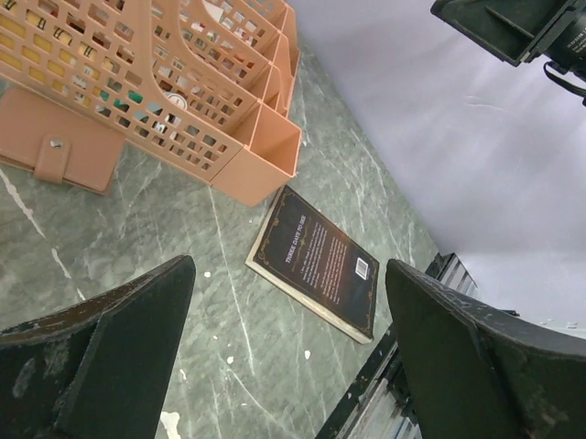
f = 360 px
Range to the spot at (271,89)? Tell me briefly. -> From where the picture was taken, the spot at (271,89) is about 50.7 centimetres away.
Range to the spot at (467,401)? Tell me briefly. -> From where the picture was taken, the spot at (467,401) is about 8.5 centimetres away.
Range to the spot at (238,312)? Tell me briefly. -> From where the picture was taken, the spot at (238,312) is about 40.6 centimetres away.
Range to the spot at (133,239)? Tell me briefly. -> From where the picture was taken, the spot at (133,239) is about 36.4 centimetres away.
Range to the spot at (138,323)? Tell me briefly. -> From where the picture was taken, the spot at (138,323) is about 10.0 centimetres away.
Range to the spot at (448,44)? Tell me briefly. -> From where the picture was taken, the spot at (448,44) is about 62.9 centimetres away.
